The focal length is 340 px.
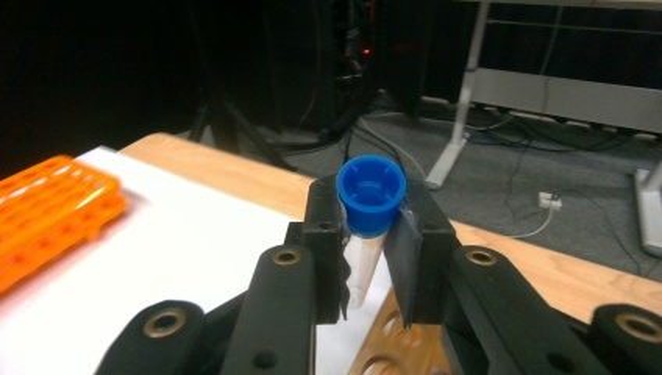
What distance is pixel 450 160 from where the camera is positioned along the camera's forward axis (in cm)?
152.6

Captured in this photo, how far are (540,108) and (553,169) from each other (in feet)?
0.978

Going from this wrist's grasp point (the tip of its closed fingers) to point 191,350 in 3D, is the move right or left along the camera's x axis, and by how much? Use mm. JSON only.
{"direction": "left", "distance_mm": 30}

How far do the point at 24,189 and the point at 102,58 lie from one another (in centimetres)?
94.9

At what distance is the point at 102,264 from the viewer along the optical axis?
340 mm

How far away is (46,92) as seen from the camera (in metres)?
0.986

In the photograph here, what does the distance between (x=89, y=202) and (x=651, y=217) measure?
1640mm

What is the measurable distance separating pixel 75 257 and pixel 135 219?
67 millimetres

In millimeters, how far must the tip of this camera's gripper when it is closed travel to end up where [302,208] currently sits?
319

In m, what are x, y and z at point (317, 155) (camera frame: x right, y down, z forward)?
(-0.061, -0.153, 1.661)

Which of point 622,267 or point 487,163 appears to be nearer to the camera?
point 622,267

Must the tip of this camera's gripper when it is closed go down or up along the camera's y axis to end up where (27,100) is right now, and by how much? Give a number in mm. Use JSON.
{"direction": "up", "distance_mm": 250}

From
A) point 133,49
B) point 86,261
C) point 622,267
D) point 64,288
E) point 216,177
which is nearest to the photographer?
point 64,288

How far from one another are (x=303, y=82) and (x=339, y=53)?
0.298m

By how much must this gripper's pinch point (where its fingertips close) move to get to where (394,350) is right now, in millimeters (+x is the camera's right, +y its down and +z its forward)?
(24, 79, 64)

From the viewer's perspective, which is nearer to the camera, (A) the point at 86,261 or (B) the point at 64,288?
(B) the point at 64,288

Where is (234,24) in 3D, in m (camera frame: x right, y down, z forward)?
(-0.382, -0.651, 1.354)

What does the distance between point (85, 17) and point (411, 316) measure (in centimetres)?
135.6

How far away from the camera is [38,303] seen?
1.005 ft

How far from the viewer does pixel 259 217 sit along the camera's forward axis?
0.387 m

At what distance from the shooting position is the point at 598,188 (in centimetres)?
139.3

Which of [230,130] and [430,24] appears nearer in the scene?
[430,24]

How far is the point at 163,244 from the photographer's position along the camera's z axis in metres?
0.360

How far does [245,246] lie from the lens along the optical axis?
355mm

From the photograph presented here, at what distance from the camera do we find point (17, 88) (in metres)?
0.926

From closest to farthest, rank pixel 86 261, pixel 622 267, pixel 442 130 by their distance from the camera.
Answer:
pixel 86 261, pixel 622 267, pixel 442 130

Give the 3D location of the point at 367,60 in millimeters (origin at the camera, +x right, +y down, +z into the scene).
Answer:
(212, -719, 1926)
